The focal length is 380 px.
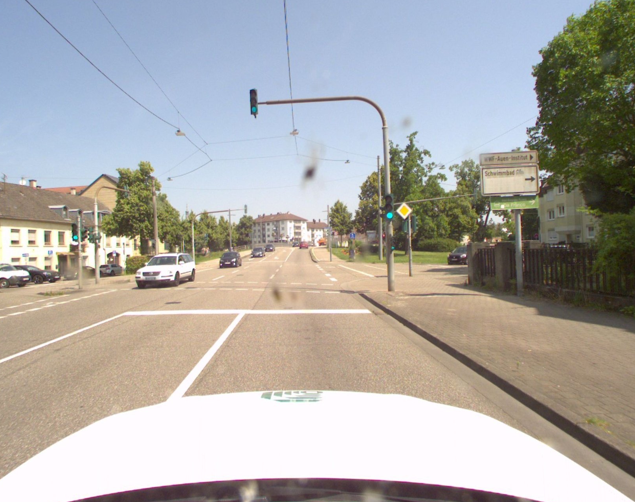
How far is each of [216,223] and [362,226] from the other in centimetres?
2846

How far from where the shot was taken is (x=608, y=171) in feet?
59.2

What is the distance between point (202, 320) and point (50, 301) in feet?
27.2

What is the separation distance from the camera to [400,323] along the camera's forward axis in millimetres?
7998

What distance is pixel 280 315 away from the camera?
341 inches

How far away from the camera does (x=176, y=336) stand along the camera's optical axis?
6561 millimetres

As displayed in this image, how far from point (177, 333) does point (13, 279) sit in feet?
72.8

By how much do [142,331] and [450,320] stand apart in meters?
5.88

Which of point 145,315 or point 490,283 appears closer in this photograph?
point 145,315

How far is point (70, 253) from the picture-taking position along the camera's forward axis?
4228cm

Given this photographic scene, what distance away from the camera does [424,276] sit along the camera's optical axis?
1923 centimetres

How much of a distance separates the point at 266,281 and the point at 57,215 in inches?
1483

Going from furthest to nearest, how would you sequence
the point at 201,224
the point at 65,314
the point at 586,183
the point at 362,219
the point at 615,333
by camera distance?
the point at 362,219
the point at 201,224
the point at 586,183
the point at 65,314
the point at 615,333

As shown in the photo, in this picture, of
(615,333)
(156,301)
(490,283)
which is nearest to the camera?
(615,333)

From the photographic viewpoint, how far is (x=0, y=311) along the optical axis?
1046cm

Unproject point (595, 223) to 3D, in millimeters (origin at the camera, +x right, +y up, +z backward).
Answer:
(5813, 573, -8577)

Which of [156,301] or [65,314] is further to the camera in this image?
[156,301]

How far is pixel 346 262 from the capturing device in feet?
130

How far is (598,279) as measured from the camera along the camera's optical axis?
883cm

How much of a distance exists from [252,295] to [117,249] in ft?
158

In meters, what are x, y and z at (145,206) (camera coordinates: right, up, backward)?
(-18.10, 4.58, -38.39)

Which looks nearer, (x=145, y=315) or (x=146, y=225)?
(x=145, y=315)

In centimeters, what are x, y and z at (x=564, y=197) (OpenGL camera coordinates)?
(2935, 632, -4836)
